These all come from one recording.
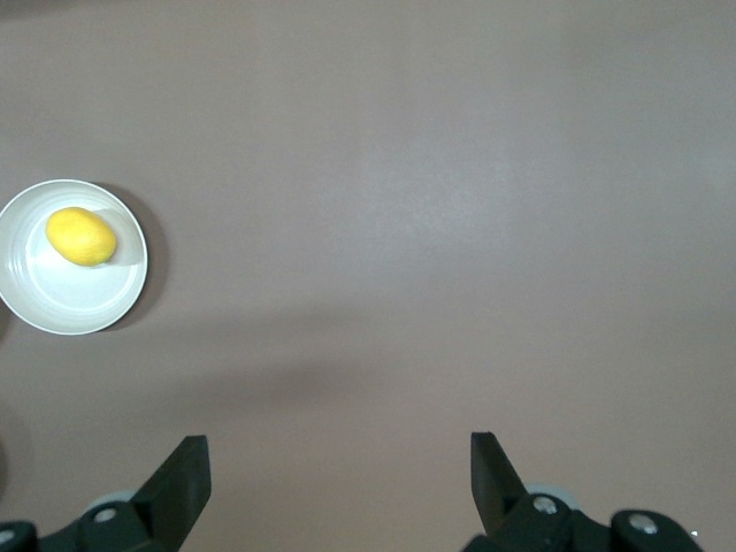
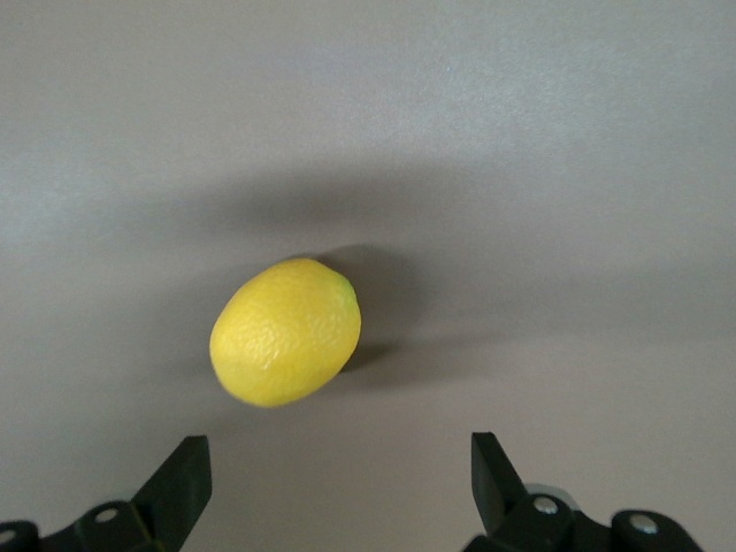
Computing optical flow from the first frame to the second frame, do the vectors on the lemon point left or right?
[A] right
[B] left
[A] right
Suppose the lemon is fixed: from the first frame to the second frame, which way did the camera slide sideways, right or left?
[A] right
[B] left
[B] left
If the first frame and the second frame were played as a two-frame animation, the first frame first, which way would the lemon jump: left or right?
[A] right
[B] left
[A] right
